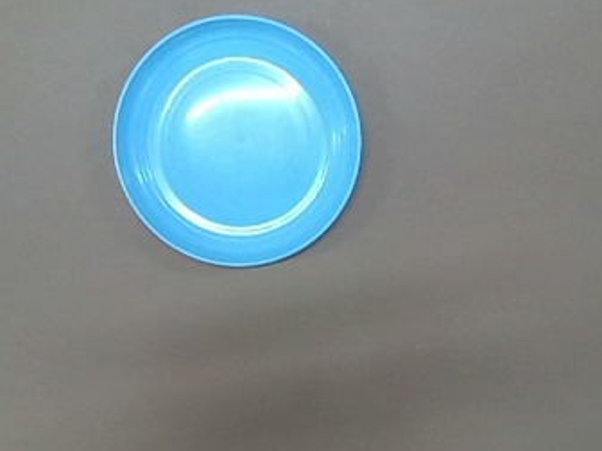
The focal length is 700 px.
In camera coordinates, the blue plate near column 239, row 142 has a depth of 57.1 centimeters.
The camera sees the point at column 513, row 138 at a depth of 58.0 centimeters.
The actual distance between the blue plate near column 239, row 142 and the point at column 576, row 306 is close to 32.0 centimeters.
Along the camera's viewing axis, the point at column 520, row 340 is 59.9 centimeters out.
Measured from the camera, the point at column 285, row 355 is 59.7 centimeters away.
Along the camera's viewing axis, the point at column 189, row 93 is 56.6 centimeters out.
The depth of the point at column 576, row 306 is 59.7 centimeters.
